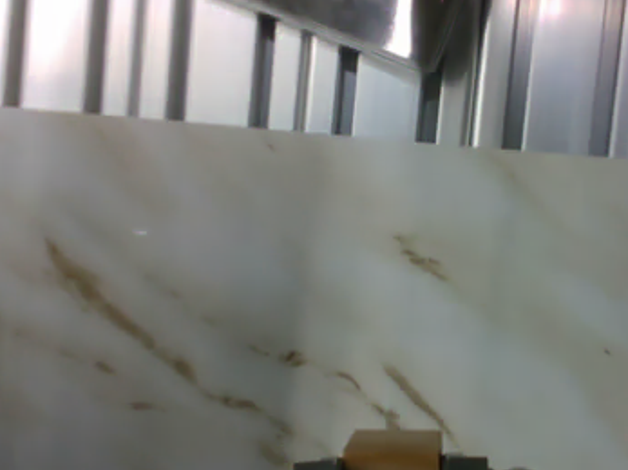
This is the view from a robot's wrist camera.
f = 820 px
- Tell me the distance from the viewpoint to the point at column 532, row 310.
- 36.9 cm
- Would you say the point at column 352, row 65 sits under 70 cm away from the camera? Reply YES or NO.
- YES
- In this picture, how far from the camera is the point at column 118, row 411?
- 40.5 cm
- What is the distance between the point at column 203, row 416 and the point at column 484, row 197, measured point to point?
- 16.9 cm
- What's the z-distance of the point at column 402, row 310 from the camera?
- 38.0 cm
